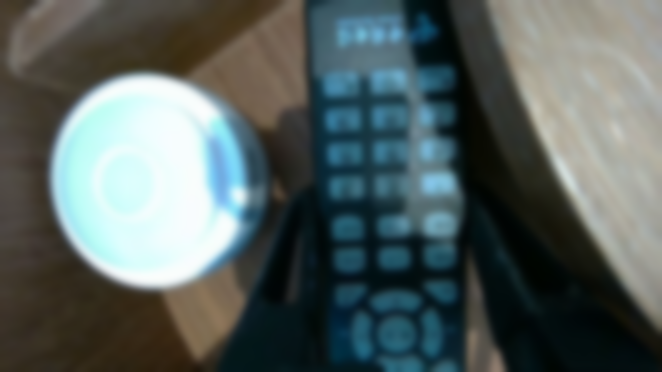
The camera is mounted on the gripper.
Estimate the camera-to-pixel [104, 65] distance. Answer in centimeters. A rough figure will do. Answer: around 15 cm
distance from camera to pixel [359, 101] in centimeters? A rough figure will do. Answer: around 10 cm
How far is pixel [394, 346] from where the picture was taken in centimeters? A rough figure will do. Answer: around 11 cm
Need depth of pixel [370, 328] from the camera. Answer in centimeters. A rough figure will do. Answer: around 11 cm
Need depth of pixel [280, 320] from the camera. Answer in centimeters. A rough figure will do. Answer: around 7 cm
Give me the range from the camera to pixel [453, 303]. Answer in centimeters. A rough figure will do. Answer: around 10 cm
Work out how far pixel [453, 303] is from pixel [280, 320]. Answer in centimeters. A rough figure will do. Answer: around 6 cm
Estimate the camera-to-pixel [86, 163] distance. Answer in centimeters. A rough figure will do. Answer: around 13 cm
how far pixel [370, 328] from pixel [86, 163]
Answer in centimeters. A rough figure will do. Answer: around 12 cm
